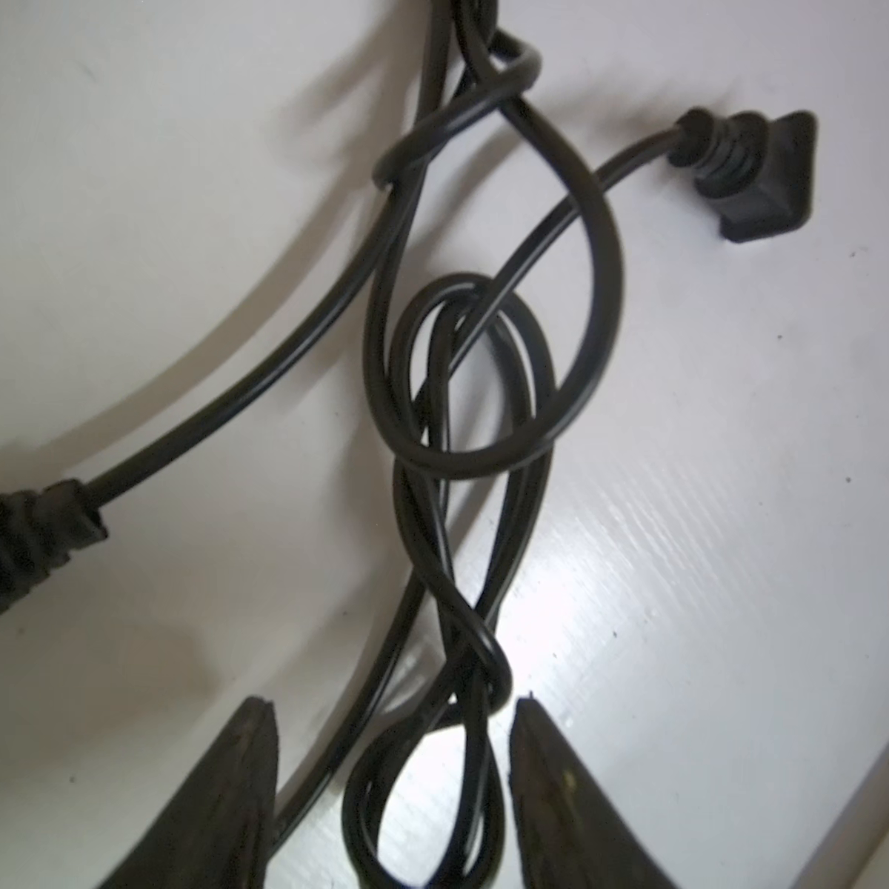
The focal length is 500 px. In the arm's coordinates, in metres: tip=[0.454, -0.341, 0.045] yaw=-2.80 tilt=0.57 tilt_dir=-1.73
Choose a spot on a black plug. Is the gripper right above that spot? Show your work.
Black plug: pixel (747, 155)
Going straight down, the gripper lands at: (367, 678)
Error right in the picture ≈ 0.090 m
Error up in the picture ≈ 0.116 m
Picture right, in the arm's axes = (cos(yaw), sin(yaw)) = (cos(-2.80), sin(-2.80)) = (-0.942, -0.335)
Picture up, in the arm's axes = (-sin(yaw), cos(yaw)) = (0.335, -0.942)
Move = error right × picture right + error up × picture up = 0.090 × (-0.942, -0.335) + 0.116 × (0.335, -0.942) = (-0.046, -0.139) m
Goal = tip + move = (0.454, -0.341) + (-0.046, -0.139) = (0.408, -0.480) m
Length of the move = √((-0.046)² + (-0.139)²) = 0.146 m
Lined up (within 0.02 m)? 0.146 ≥ 0.02, so no
